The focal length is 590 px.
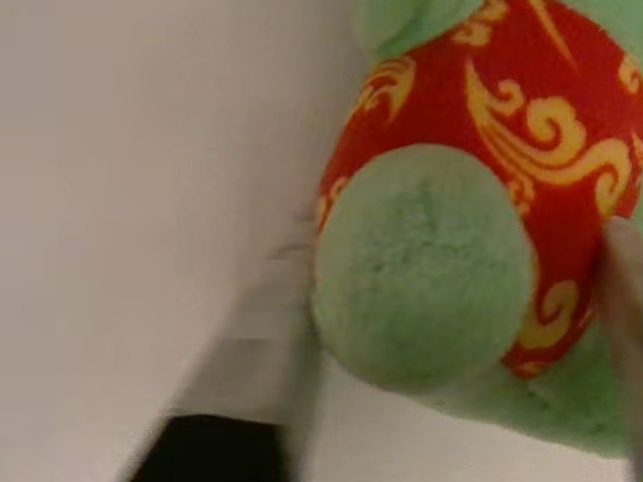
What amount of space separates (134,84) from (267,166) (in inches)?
1.76

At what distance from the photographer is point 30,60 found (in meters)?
0.182

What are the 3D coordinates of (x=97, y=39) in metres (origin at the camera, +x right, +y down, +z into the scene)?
(-0.064, -0.059, 0.186)

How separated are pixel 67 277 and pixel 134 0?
0.085 metres

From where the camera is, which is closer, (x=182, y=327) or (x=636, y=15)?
(x=636, y=15)

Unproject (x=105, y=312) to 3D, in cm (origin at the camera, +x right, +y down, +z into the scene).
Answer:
(-5.7, 2.0, 17.0)

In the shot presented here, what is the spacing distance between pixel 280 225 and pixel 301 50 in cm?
5.8

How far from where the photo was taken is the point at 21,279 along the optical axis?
0.170 m

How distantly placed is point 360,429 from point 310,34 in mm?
124

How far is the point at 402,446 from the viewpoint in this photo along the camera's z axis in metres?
0.170

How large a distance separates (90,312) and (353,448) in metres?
0.081

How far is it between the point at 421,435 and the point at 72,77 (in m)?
0.145

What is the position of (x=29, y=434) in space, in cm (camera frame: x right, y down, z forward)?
(-7.4, 5.0, 16.2)

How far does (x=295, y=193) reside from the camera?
0.182m

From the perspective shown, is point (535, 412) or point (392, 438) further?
point (392, 438)

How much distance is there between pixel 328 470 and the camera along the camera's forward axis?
0.168m

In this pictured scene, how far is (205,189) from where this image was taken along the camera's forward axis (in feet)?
0.589

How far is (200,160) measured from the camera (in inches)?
7.13

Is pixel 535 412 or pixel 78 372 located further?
pixel 78 372

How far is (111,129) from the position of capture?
180 mm

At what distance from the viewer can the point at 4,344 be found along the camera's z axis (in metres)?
0.166
